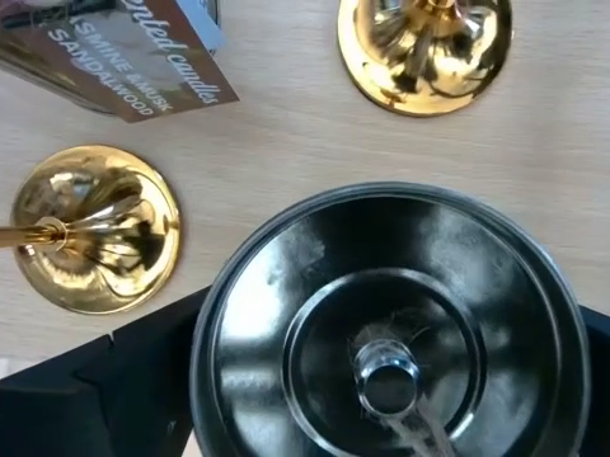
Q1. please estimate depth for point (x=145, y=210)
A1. About 16.6 cm.

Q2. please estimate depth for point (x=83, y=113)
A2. About 17.1 cm.

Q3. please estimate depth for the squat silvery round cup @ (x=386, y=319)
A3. About 7.6 cm.

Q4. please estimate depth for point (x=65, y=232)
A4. About 16.0 cm.

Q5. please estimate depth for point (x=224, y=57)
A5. About 16.6 cm.

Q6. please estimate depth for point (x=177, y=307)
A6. About 9.0 cm.

